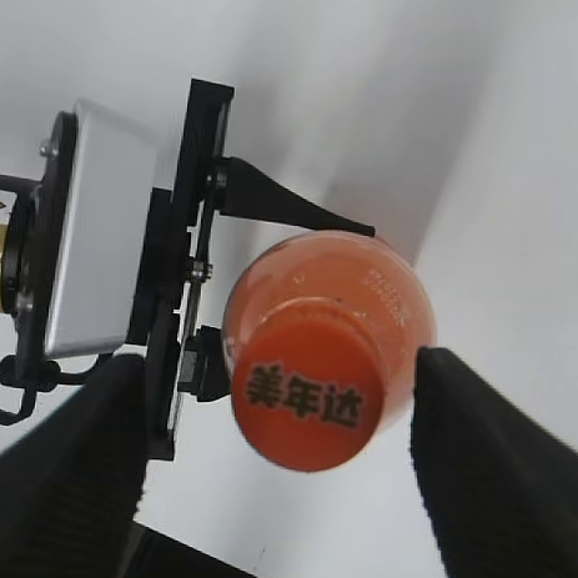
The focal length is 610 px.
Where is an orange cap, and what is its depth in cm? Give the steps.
Pixel: (306, 386)
Edge pixels: (272, 459), (348, 316)
Size in pixels = √((348 − 272)² + (459 − 316)²) = 162 px
Real size ≈ 3.0 cm
Depth = focal length × real size / size in pixels = 610 × 3.0 / 162 = 11.3 cm
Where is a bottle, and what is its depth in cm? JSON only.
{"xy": [328, 320], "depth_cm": 11.4}
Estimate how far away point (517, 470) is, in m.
0.078
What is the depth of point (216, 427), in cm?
36.5
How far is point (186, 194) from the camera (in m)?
0.240
